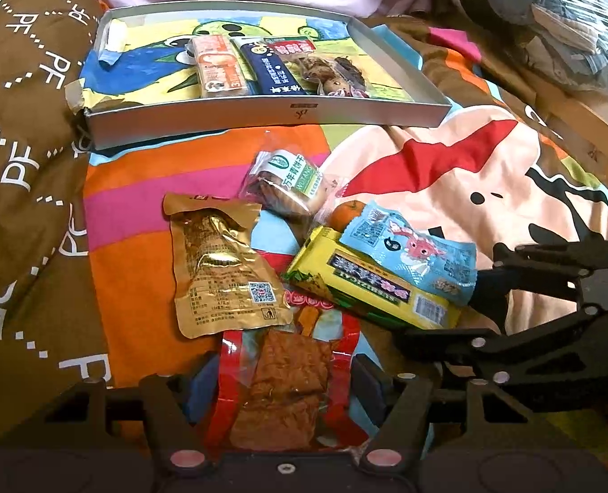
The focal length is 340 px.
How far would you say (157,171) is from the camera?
0.215 meters

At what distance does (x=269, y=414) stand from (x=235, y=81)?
0.233 m

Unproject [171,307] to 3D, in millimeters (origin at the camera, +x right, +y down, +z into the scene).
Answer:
(-68, 31, 162)

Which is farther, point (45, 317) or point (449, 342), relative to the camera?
point (449, 342)

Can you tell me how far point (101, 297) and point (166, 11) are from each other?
1.260 feet

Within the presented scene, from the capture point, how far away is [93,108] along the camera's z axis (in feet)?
0.600

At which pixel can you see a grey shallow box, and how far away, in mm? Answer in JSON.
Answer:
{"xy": [265, 116], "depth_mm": 255}

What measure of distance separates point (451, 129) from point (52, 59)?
416 mm

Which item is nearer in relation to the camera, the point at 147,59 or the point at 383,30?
the point at 147,59

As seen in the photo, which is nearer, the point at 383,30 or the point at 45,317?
the point at 45,317

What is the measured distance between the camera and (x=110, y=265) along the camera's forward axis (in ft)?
0.552

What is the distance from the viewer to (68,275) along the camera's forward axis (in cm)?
14.8

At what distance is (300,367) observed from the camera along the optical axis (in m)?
0.148

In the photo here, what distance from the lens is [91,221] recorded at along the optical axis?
18.1 cm

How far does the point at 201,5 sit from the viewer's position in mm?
344

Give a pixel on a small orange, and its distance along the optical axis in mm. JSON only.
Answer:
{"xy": [347, 212], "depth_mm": 228}

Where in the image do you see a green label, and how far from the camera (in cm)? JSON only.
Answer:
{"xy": [290, 183], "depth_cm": 22.8}

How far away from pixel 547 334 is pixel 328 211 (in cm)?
16.9

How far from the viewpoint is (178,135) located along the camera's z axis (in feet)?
0.791

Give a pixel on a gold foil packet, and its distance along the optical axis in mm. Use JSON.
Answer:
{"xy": [217, 267], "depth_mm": 181}

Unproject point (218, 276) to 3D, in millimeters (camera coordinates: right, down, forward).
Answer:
(-46, 16, 177)
